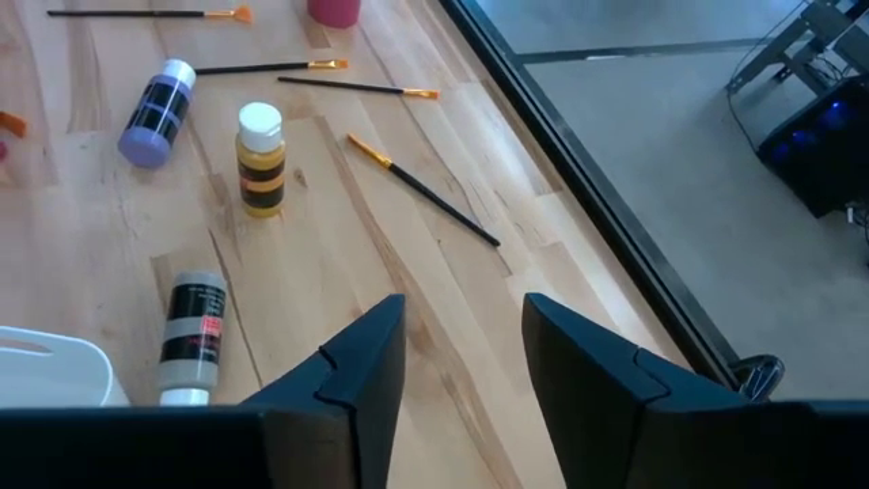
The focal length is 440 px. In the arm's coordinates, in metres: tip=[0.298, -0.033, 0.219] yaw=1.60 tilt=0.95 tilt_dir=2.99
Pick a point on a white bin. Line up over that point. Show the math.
White bin: at (59, 378)
Going straight down, the gripper lands at: (365, 446)
Offset right in the picture ≈ -0.181 m
Offset up in the picture ≈ 0.025 m
Picture right, in the arm's axes = (cos(yaw), sin(yaw)) = (cos(1.60), sin(1.60)) = (-0.029, 1.000)
Picture up, in the arm's axes = (-sin(yaw), cos(yaw)) = (-1.000, -0.029)
Move = offset right × picture right + offset up × picture up = -0.181 × (-0.029, 1.000) + 0.025 × (-1.000, -0.029) = (-0.020, -0.182) m
Target = tip + move = (0.298, -0.033) + (-0.020, -0.182) = (0.278, -0.215) m
Distance to move = √((-0.020)² + (-0.182)²) = 0.183 m
Lined up before the move (within 0.02 m)? 0.183 ≥ 0.02, so no
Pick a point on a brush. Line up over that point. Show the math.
Brush: at (412, 93)
Going straight down, the gripper lands at: (365, 446)
Offset right in the picture ≈ 0.021 m
Offset up in the picture ≈ 0.358 m
Picture right, in the arm's axes = (cos(yaw), sin(yaw)) = (cos(1.60), sin(1.60)) = (-0.029, 1.000)
Picture up, in the arm's axes = (-sin(yaw), cos(yaw)) = (-1.000, -0.029)
Move = offset right × picture right + offset up × picture up = 0.021 × (-0.029, 1.000) + 0.358 × (-1.000, -0.029) = (-0.359, 0.011) m
Target = tip + move = (0.298, -0.033) + (-0.359, 0.011) = (-0.061, -0.022) m
Distance to move = √((-0.359)² + 0.011²) = 0.359 m
Lined up before the move (within 0.02 m)? 0.359 ≥ 0.02, so no
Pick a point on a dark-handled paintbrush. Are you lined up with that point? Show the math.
Dark-handled paintbrush: at (405, 177)
Going straight down, the gripper lands at: (365, 446)
Offset right in the picture ≈ 0.018 m
Offset up in the picture ≈ 0.237 m
Picture right, in the arm's axes = (cos(yaw), sin(yaw)) = (cos(1.60), sin(1.60)) = (-0.029, 1.000)
Picture up, in the arm's axes = (-sin(yaw), cos(yaw)) = (-1.000, -0.029)
Move = offset right × picture right + offset up × picture up = 0.018 × (-0.029, 1.000) + 0.237 × (-1.000, -0.029) = (-0.238, 0.011) m
Target = tip + move = (0.298, -0.033) + (-0.238, 0.011) = (0.060, -0.022) m
Distance to move = √((-0.238)² + 0.011²) = 0.238 m
Lined up (within 0.02 m)? 0.238 ≥ 0.02, so no
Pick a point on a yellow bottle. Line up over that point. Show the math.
Yellow bottle: at (261, 148)
Going straight down, the gripper lands at: (365, 446)
Offset right in the picture ≈ -0.095 m
Offset up in the picture ≈ 0.170 m
Picture right, in the arm's axes = (cos(yaw), sin(yaw)) = (cos(1.60), sin(1.60)) = (-0.029, 1.000)
Picture up, in the arm's axes = (-sin(yaw), cos(yaw)) = (-1.000, -0.029)
Move = offset right × picture right + offset up × picture up = -0.095 × (-0.029, 1.000) + 0.170 × (-1.000, -0.029) = (-0.167, -0.100) m
Target = tip + move = (0.298, -0.033) + (-0.167, -0.100) = (0.131, -0.133) m
Distance to move = √((-0.167)² + (-0.100)²) = 0.195 m
Lined up before the move (within 0.02 m)? 0.195 ≥ 0.02, so no
